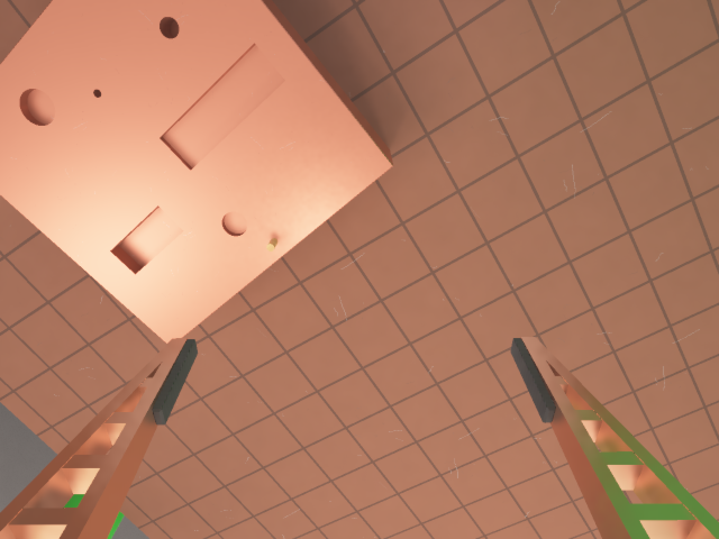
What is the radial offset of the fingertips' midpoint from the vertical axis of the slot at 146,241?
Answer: around 144 millimeters
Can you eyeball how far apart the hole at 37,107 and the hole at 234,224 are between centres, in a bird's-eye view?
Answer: around 128 millimeters
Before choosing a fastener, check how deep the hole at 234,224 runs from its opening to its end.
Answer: around 5 millimeters
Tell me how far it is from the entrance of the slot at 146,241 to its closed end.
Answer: around 11 millimeters
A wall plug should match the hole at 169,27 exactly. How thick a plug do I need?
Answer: around 11 millimeters
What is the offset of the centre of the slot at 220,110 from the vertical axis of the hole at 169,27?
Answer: around 48 millimeters
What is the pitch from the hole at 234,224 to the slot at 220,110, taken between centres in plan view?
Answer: around 68 millimeters
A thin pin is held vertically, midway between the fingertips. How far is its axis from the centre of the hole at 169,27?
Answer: around 138 millimeters
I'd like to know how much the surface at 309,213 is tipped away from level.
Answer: around 0°
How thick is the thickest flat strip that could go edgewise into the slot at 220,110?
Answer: around 25 millimeters
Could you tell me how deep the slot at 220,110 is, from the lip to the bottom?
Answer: around 5 millimeters
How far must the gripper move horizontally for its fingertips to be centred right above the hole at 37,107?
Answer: around 196 millimeters
